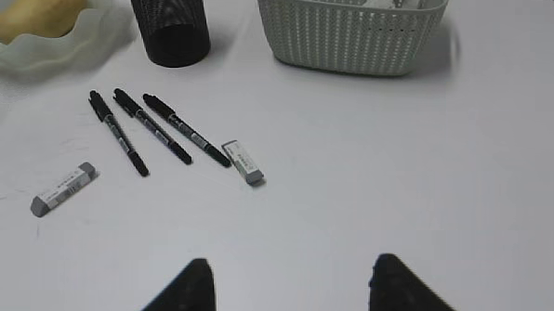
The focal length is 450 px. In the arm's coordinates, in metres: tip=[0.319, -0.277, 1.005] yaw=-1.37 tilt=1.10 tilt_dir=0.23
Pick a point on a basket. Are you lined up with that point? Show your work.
Basket: pixel (349, 31)
Going straight down, the gripper lands: below the image
Gap right in the image ≈ 0.052 m
Gap up in the image ≈ 0.358 m
Image right, in the arm's axes = (cos(yaw), sin(yaw)) = (cos(-1.37), sin(-1.37)) = (0.199, -0.980)
Image up, in the arm's axes = (-sin(yaw), cos(yaw)) = (0.980, 0.199)
Move = gap right * image right + gap up * image up = 0.052 * (0.199, -0.980) + 0.358 * (0.980, 0.199) = (0.361, 0.020) m
Goal = tip + move = (0.319, -0.277) + (0.361, 0.020) = (0.680, -0.257) m
Length of the move = sqrt(0.361^2 + 0.020^2) = 0.362 m
Lined up (within 0.02 m)? 0.362 >= 0.02, so no
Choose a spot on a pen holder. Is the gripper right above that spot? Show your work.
Pen holder: pixel (169, 24)
Going straight down, the gripper lands: below the image
Gap right in the image ≈ -0.131 m
Gap up in the image ≈ 0.384 m
Image right, in the arm's axes = (cos(yaw), sin(yaw)) = (cos(-1.37), sin(-1.37)) = (0.199, -0.980)
Image up, in the arm's axes = (-sin(yaw), cos(yaw)) = (0.980, 0.199)
Move = gap right * image right + gap up * image up = -0.131 * (0.199, -0.980) + 0.384 * (0.980, 0.199) = (0.350, 0.205) m
Goal = tip + move = (0.319, -0.277) + (0.350, 0.205) = (0.669, -0.072) m
Length of the move = sqrt(0.350^2 + 0.205^2) = 0.406 m
Lined up (within 0.02 m)? 0.406 >= 0.02, so no
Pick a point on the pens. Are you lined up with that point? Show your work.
Pens: pixel (153, 131)
Going straight down, the gripper lands: below the image
Gap right in the image ≈ -0.142 m
Gap up in the image ≈ 0.275 m
Image right, in the arm's axes = (cos(yaw), sin(yaw)) = (cos(-1.37), sin(-1.37)) = (0.199, -0.980)
Image up, in the arm's axes = (-sin(yaw), cos(yaw)) = (0.980, 0.199)
Move = gap right * image right + gap up * image up = -0.142 * (0.199, -0.980) + 0.275 * (0.980, 0.199) = (0.241, 0.194) m
Goal = tip + move = (0.319, -0.277) + (0.241, 0.194) = (0.560, -0.083) m
Length of the move = sqrt(0.241^2 + 0.194^2) = 0.309 m
Lined up (within 0.02 m)? 0.309 >= 0.02, so no
